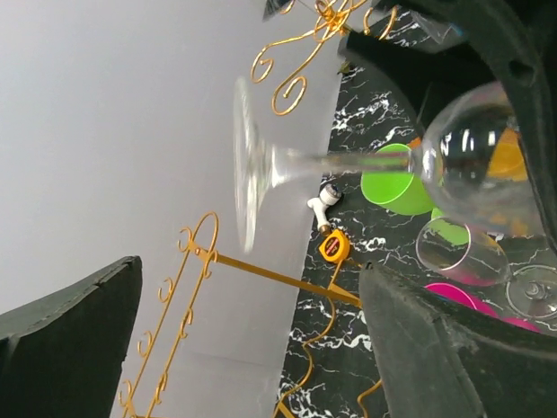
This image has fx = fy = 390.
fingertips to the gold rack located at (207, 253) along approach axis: 18 centimeters.
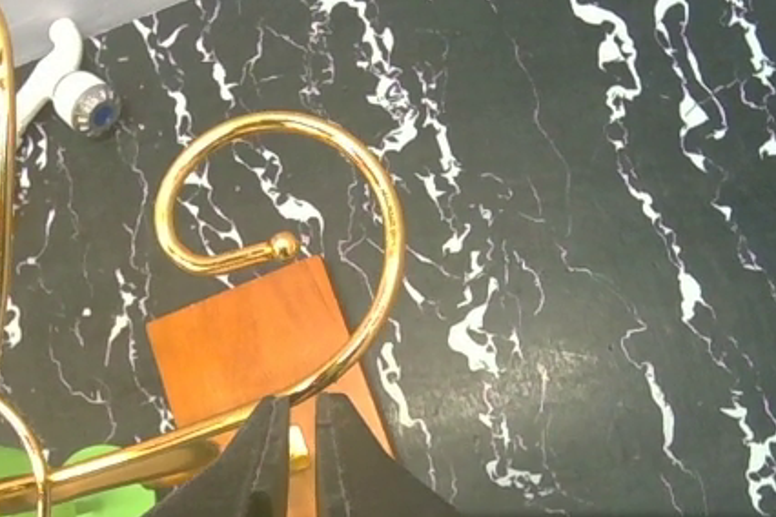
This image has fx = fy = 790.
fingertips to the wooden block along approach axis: 21 centimeters.
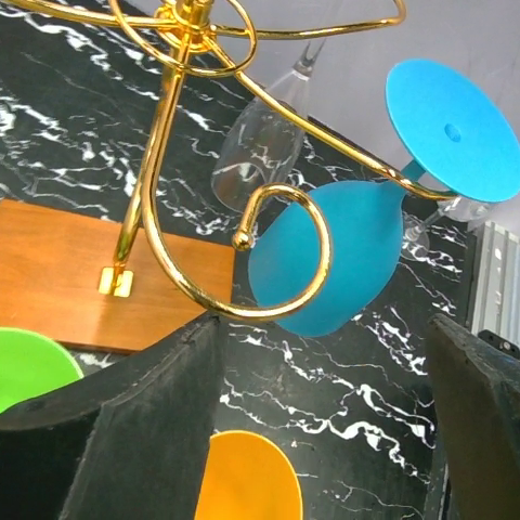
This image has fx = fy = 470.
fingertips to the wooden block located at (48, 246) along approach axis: 19 centimeters.
